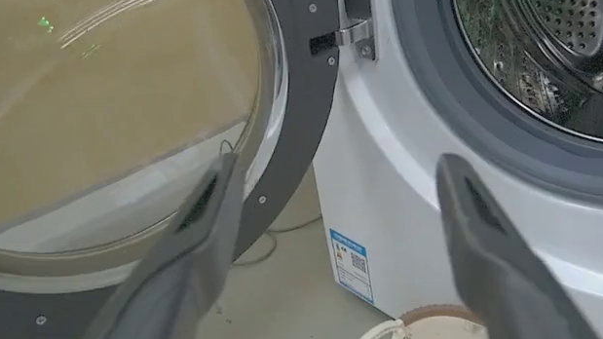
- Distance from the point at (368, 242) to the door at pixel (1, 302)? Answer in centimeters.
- approx 40.2 cm
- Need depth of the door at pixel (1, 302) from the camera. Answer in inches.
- I'd estimate 15.8 in.
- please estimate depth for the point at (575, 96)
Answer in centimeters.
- That's 67.8 cm.
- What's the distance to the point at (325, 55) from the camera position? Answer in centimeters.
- The depth is 45.8 cm.
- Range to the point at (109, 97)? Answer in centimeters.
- 38.5 cm from the camera.
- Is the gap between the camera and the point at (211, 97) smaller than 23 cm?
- Nope.
